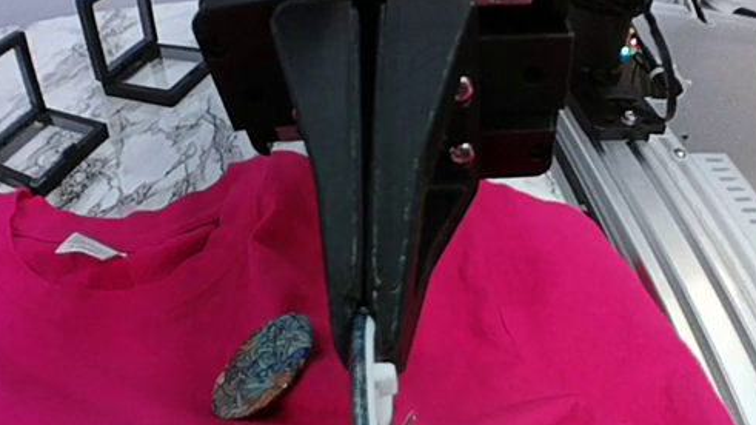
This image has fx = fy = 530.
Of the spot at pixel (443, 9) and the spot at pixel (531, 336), the spot at pixel (531, 336) is lower.
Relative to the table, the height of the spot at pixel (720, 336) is 0.000 metres.
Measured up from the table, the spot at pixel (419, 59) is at 0.152 metres.
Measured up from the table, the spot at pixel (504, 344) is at 0.017 metres.
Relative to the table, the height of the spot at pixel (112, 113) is 0.000 metres.
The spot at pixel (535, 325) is 0.017 metres above the table.
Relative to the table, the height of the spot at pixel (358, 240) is 0.133 metres.
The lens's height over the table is 0.204 metres.
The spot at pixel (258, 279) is 0.020 metres above the table.
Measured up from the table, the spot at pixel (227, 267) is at 0.015 metres.
